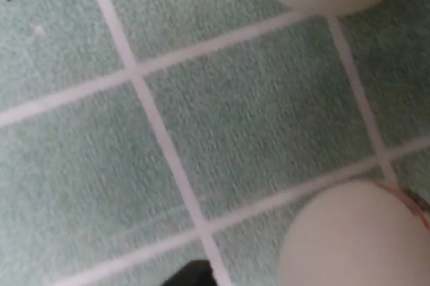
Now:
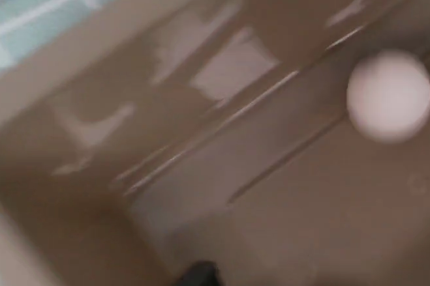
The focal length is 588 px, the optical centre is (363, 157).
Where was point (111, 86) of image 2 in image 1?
out of view
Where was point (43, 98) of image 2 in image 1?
out of view
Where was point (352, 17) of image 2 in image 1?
out of view
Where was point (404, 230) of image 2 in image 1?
out of view
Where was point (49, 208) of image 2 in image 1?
out of view
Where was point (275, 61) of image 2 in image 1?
out of view
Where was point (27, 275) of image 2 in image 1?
out of view
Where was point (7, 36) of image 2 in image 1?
out of view
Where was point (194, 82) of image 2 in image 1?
out of view
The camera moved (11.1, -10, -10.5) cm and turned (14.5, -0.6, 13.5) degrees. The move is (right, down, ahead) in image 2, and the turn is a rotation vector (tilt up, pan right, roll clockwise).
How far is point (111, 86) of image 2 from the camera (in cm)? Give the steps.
Same point in image 1: out of view, so can't triangulate
Estimated depth ≈ 19.8 cm
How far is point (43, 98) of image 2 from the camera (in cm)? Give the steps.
Same point in image 1: out of view, so can't triangulate
Estimated depth ≈ 17.9 cm
